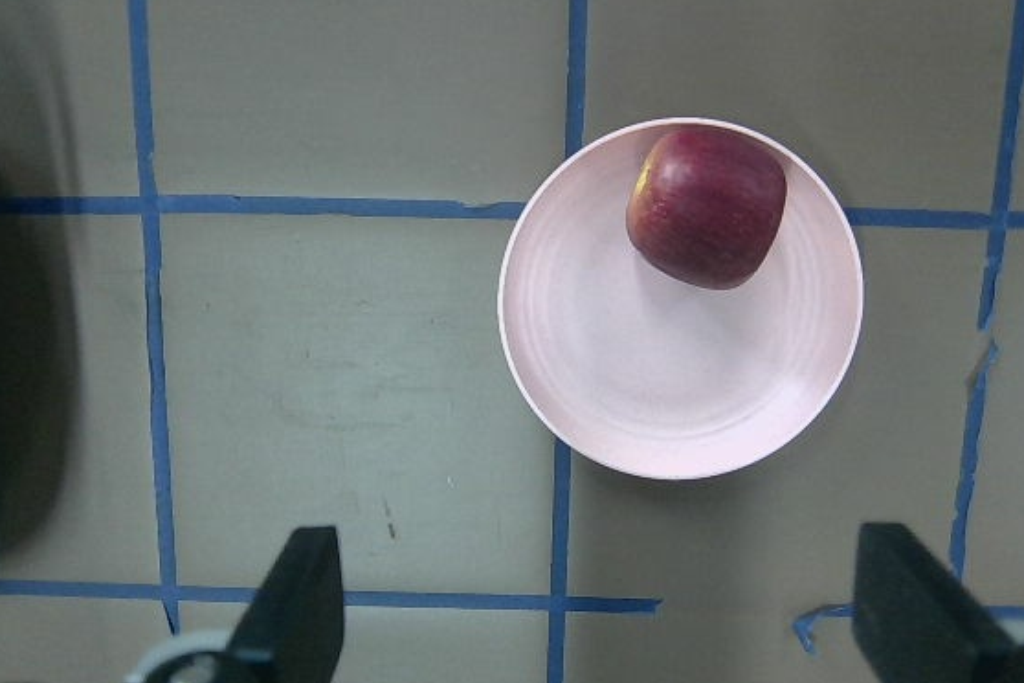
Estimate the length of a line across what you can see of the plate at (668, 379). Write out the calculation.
Actual size ≈ 19.8 cm
Edge pixels: (498, 298), (863, 298)
Size in the image = 863 - 498 = 365 px
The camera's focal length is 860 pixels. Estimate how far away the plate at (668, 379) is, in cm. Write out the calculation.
Depth = focal length * actual size / size in the image = 860 * 19.8 / 365 = 46.7 cm
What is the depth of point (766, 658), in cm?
53.2
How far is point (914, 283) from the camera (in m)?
0.490
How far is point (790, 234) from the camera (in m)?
0.471
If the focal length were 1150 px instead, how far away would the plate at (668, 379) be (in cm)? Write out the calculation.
Depth = focal length * actual size / size in the image = 1150 * 19.8 / 365 = 62.4 cm
